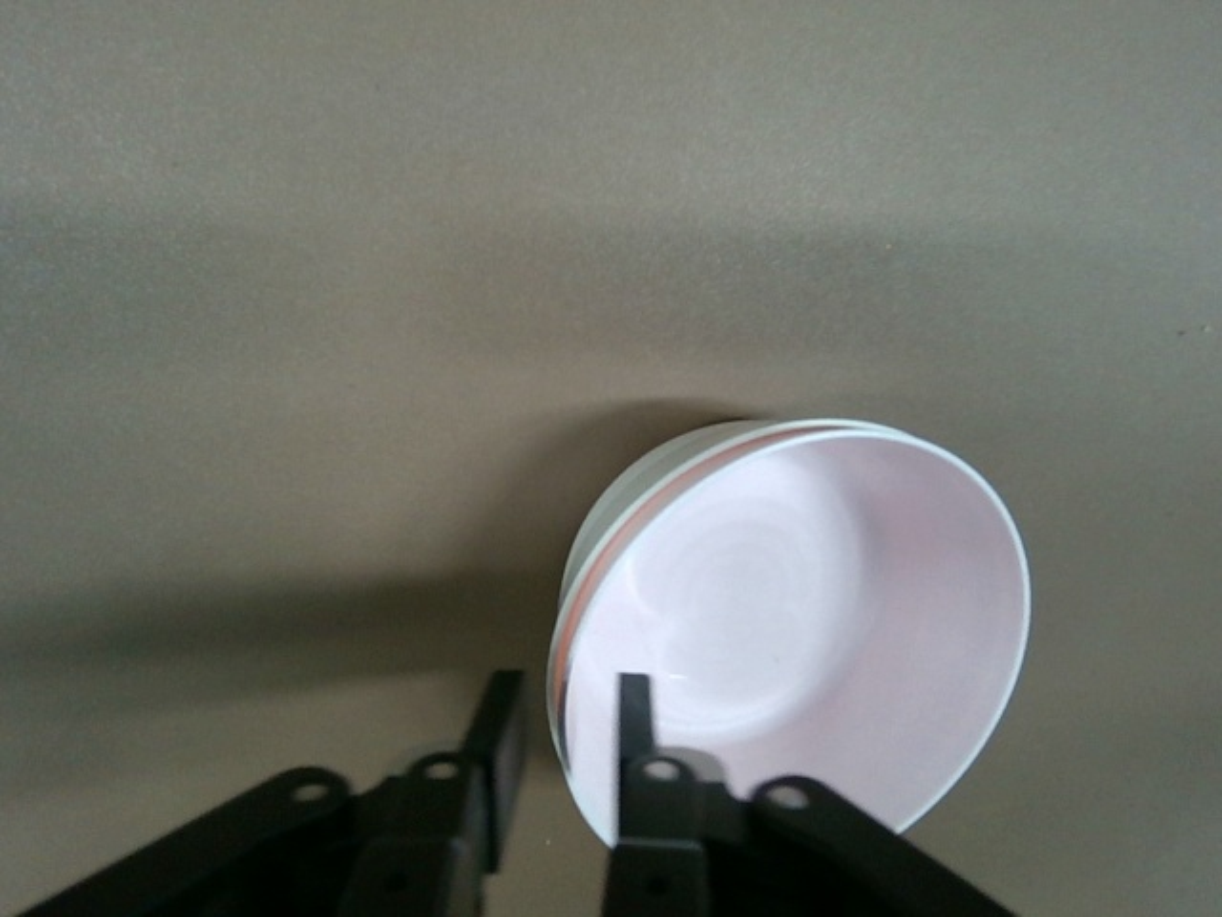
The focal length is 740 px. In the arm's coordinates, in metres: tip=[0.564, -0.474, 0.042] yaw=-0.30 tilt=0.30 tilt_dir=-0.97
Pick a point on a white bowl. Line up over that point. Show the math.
White bowl: pixel (812, 581)
Spot straight below the gripper: (570, 746)
Error right in the image ~ 0.072 m
Error up in the image ~ 0.019 m
Image right, in the arm's axes = (cos(yaw), sin(yaw)) = (cos(-0.30), sin(-0.30)) = (0.955, -0.296)
Image up, in the arm's axes = (-sin(yaw), cos(yaw)) = (0.296, 0.955)
Move = error right * image right + error up * image up = 0.072 * (0.955, -0.296) + 0.019 * (0.296, 0.955) = (0.074, -0.003) m
Target = tip + move = (0.564, -0.474) + (0.074, -0.003) = (0.638, -0.477) m
Distance to move = sqrt(0.074**2 + (-0.003)**2) = 0.074 m
Lined up to begin with (within 0.02 m)? 0.074 >= 0.02, so no
